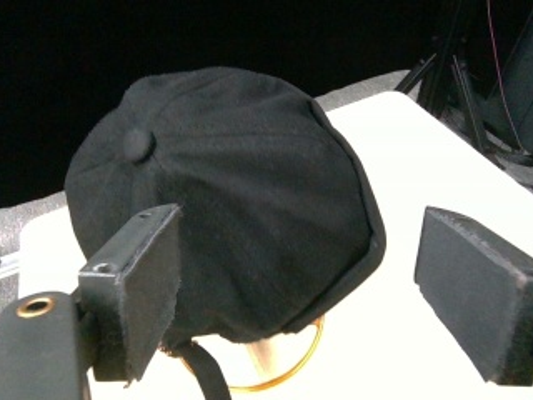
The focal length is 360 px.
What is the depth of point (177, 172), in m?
0.16
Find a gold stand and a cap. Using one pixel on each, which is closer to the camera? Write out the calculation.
Gold stand: pixel (285, 375), depth ≈ 32.9 cm
Cap: pixel (244, 185), depth ≈ 16.7 cm
Compare the depths: 16.7 < 32.9
Answer: cap
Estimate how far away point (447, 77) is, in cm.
127.7
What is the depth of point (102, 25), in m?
0.88
